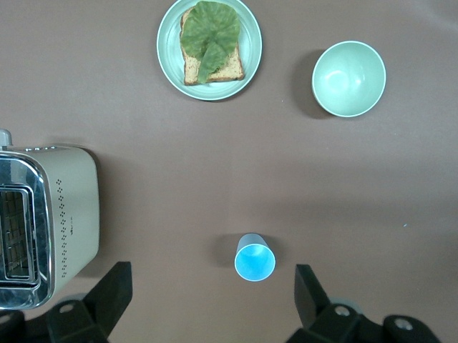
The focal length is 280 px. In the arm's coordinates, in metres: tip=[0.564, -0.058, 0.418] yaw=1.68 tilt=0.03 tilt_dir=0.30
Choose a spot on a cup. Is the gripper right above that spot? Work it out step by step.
Cup: pixel (255, 259)
Going straight down, the gripper lands at: (225, 181)
Offset right in the picture: about 0.059 m
Offset up in the picture: about -0.166 m
Picture right, in the arm's axes = (cos(yaw), sin(yaw)) = (cos(1.68), sin(1.68)) = (-0.109, 0.994)
Picture up, in the arm's axes = (-sin(yaw), cos(yaw)) = (-0.994, -0.109)
Move = offset right * picture right + offset up * picture up = 0.059 * (-0.109, 0.994) + (-0.166) * (-0.994, -0.109) = (0.159, 0.077) m
Goal = tip + move = (0.564, -0.058) + (0.159, 0.077) = (0.723, 0.019) m
Distance to move = sqrt(0.159^2 + 0.077^2) = 0.177 m
Lined up (within 0.02 m)? 0.177 >= 0.02, so no
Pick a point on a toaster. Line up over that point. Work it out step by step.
Toaster: pixel (50, 218)
Going straight down, the gripper lands at: (225, 181)
Offset right in the picture: about -0.264 m
Offset up in the picture: about -0.028 m
Picture right, in the arm's axes = (cos(yaw), sin(yaw)) = (cos(1.68), sin(1.68)) = (-0.109, 0.994)
Picture up, in the arm's axes = (-sin(yaw), cos(yaw)) = (-0.994, -0.109)
Move = offset right * picture right + offset up * picture up = -0.264 * (-0.109, 0.994) + (-0.028) * (-0.994, -0.109) = (0.057, -0.259) m
Goal = tip + move = (0.564, -0.058) + (0.057, -0.259) = (0.621, -0.317) m
Distance to move = sqrt(0.057^2 + (-0.259)^2) = 0.265 m
Already lined up (within 0.02 m)? 0.265 >= 0.02, so no
